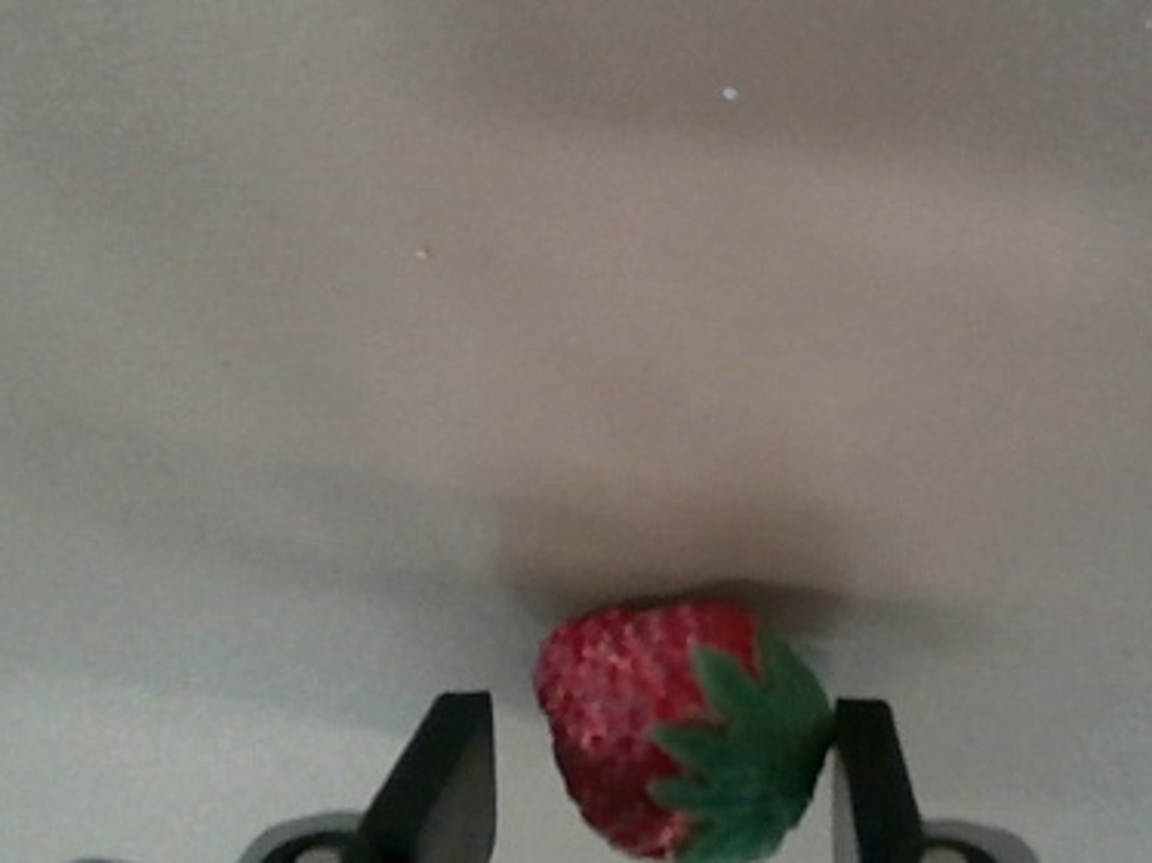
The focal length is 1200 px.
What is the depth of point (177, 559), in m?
0.16
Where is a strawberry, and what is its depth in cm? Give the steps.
Location: (688, 716)
Endpoints: (556, 747), (828, 721)
Span in the image = √((828 - 556)² + (747 - 721)²) = 273 px
Physical span ≈ 3.3 cm
Distance = focal length · physical span / span in the image = 1200 · 3.3 / 273 = 14.5 cm
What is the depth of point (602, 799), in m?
0.14
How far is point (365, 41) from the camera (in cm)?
12.0
